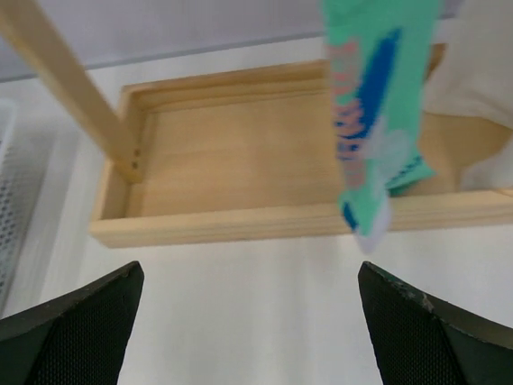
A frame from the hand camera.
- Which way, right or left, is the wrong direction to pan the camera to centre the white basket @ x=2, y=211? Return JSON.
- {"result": "right"}
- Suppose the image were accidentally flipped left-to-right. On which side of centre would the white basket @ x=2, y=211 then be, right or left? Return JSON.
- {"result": "right"}
